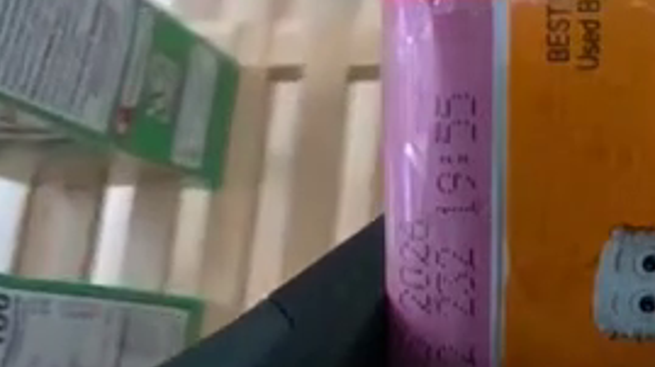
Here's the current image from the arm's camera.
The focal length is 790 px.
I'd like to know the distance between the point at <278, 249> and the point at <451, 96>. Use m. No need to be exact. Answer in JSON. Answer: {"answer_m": 0.19}
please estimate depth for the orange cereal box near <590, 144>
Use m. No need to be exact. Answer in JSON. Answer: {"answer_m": 0.06}
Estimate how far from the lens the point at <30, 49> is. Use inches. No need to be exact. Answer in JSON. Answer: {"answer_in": 7}
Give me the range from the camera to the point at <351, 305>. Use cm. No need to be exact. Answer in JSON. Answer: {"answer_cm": 7}
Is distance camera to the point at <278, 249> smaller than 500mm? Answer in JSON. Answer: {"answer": true}
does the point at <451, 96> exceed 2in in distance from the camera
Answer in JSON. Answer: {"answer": true}
